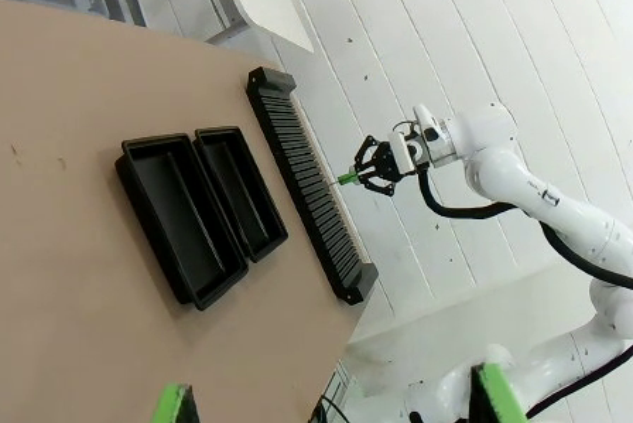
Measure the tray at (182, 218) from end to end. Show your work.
Physical span: about 18.8 cm
Opposite edges: (146, 139), (218, 296)
Span in the image = sqrt((218 - 146)^2 + (296 - 139)^2) = 173 px
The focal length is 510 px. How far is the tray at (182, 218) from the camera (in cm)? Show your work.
Depth = focal length * physical span / span in the image = 510 * 18.8 / 173 = 55.4 cm
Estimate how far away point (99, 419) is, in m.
0.350
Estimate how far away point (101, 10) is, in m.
1.914
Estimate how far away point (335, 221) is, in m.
1.055
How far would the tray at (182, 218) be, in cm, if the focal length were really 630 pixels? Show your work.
Depth = focal length * physical span / span in the image = 630 * 18.8 / 173 = 68.5 cm
